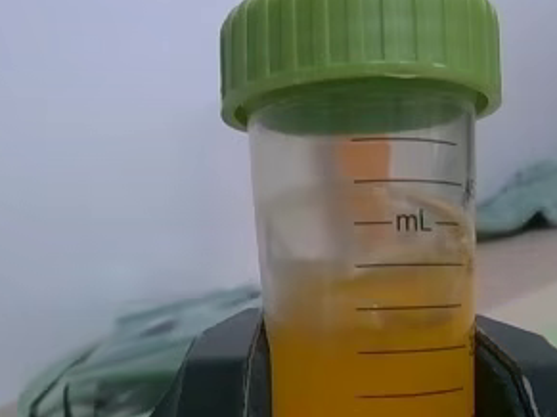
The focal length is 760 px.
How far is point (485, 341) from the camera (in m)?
0.086
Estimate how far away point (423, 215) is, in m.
0.081
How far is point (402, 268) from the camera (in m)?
0.081
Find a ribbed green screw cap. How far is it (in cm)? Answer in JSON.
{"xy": [355, 23], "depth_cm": 7.6}
